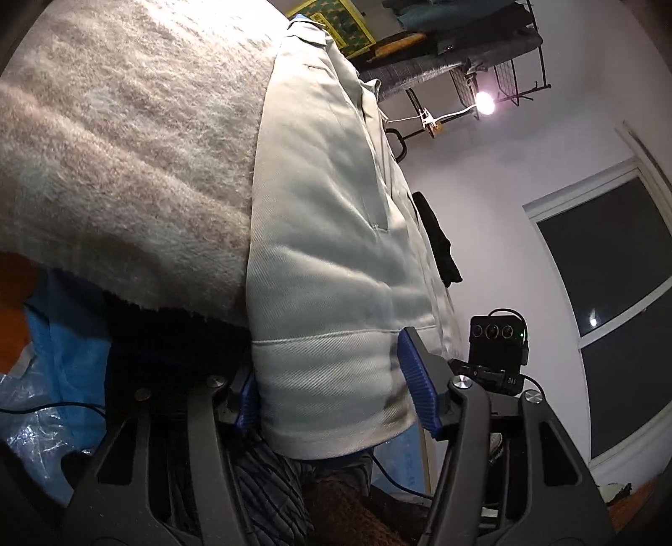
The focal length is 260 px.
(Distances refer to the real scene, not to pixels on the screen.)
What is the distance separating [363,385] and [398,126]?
6.036 ft

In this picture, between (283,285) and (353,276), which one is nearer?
(283,285)

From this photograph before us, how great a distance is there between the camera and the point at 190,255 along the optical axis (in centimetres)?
6.7

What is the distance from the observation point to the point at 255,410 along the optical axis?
0.257 feet

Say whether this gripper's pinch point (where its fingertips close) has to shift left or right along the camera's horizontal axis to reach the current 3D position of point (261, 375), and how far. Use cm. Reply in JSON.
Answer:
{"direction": "left", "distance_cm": 2.4}

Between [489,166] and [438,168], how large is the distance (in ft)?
1.196

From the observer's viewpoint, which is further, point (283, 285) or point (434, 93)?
point (434, 93)

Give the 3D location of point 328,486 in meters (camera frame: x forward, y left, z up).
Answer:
(0.279, 0.012, -0.329)

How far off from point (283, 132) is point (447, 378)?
12.6 cm

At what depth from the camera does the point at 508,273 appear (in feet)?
3.724

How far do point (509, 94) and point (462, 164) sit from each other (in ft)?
2.018

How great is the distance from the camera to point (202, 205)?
7.3cm

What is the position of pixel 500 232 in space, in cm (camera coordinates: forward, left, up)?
(122.6, -91.6, 19.0)

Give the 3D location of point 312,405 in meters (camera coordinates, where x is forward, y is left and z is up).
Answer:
(0.079, 0.008, -0.047)

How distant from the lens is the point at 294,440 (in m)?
0.075

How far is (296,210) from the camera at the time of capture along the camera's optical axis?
9.4 cm

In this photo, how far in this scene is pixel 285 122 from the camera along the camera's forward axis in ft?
0.371

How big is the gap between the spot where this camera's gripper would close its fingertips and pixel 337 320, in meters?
0.042

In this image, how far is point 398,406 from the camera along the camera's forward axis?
9.8 centimetres

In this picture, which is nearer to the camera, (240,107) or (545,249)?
(240,107)

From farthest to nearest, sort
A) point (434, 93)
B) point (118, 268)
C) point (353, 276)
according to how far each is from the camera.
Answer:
point (434, 93) > point (353, 276) > point (118, 268)

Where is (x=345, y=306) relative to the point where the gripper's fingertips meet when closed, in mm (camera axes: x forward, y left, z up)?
(-35, -4, 20)

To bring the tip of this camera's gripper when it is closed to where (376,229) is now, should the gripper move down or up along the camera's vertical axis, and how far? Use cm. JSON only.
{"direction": "up", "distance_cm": 5.4}

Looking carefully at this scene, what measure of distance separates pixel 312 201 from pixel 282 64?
150 millimetres

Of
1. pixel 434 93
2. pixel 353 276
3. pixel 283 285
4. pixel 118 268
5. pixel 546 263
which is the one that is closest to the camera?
pixel 118 268

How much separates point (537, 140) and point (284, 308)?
1.987 metres

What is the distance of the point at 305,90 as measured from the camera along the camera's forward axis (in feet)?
0.451
